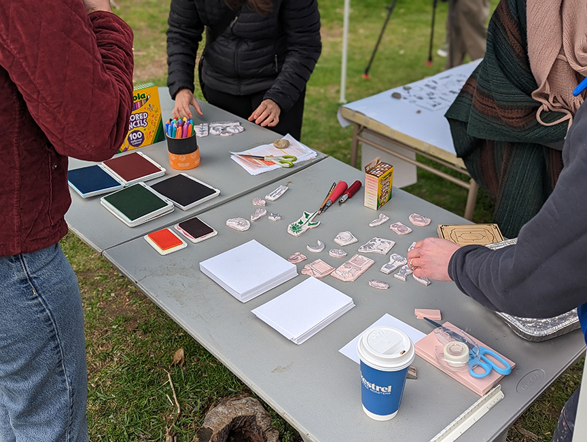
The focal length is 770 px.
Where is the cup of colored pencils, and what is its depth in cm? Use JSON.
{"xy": [182, 144], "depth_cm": 200.7}
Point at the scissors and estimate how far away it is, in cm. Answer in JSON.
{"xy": [478, 355], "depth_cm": 137.3}
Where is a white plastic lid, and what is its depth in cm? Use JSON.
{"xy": [386, 348], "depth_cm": 122.4}
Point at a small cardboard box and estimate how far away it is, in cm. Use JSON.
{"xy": [144, 118], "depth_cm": 215.7}
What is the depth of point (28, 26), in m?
1.119
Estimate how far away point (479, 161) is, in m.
2.287
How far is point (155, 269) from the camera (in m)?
1.623
